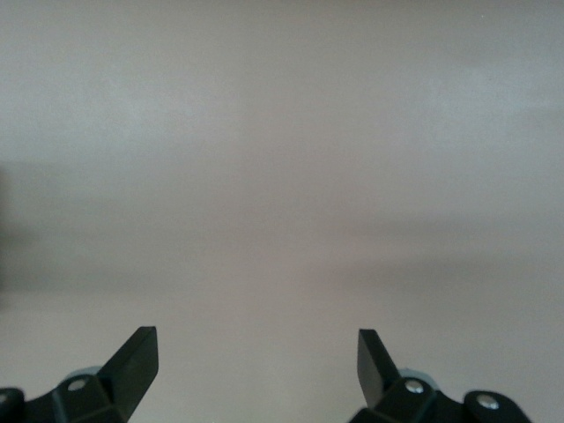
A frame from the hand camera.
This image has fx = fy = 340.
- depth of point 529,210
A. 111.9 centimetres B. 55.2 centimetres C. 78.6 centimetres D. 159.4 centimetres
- B
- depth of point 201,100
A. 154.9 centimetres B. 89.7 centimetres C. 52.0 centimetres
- C
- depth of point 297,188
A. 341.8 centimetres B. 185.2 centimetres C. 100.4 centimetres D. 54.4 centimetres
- D
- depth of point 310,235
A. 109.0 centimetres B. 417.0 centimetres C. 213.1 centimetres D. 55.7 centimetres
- D
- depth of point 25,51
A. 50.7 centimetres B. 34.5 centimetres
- A
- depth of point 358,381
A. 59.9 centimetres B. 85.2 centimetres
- A
